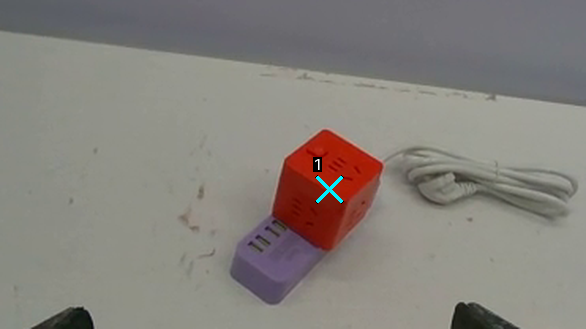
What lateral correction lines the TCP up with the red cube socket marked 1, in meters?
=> 0.026m to the right
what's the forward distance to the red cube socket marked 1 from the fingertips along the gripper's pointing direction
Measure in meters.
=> 0.231m
